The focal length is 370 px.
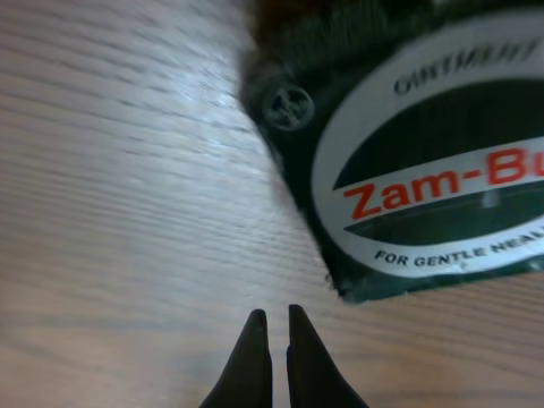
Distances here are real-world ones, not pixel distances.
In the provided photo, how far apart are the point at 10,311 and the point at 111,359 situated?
0.053 metres

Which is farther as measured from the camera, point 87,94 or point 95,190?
point 95,190

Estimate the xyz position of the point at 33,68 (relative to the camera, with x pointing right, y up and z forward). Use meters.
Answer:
(-0.054, 0.030, 0.081)

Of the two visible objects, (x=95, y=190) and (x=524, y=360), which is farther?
(x=524, y=360)

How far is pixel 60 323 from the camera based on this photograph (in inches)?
6.35

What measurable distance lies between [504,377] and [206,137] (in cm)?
17.1

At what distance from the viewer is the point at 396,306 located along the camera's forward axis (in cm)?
13.5

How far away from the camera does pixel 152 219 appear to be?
0.112 m

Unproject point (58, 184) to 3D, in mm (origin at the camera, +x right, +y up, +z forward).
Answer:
(-61, 6, 104)

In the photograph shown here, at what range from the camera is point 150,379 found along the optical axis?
19.6cm

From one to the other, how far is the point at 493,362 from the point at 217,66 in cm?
16.4

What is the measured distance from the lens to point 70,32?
7.5 centimetres

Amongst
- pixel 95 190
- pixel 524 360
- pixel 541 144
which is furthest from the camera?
pixel 524 360

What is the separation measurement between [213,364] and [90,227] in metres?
0.098

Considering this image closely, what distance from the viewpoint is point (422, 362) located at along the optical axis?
16.2 centimetres

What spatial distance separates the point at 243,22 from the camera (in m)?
0.072

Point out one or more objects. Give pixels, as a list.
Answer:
- dark green Zam-Buk box (441, 149)

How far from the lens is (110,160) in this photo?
0.097 metres
